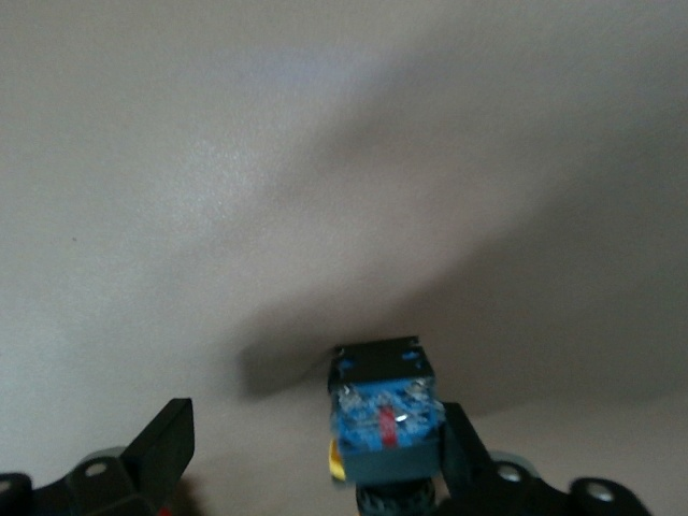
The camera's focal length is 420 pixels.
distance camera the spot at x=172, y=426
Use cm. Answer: 13.2 cm.
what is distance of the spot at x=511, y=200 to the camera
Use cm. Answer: 13.8 cm.
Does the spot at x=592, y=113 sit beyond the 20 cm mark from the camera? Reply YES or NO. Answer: NO.
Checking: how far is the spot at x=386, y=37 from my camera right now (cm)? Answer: 13.1 cm.
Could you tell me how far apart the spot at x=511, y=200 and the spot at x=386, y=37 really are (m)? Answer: 0.066 m.
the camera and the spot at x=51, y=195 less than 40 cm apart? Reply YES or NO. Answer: YES.
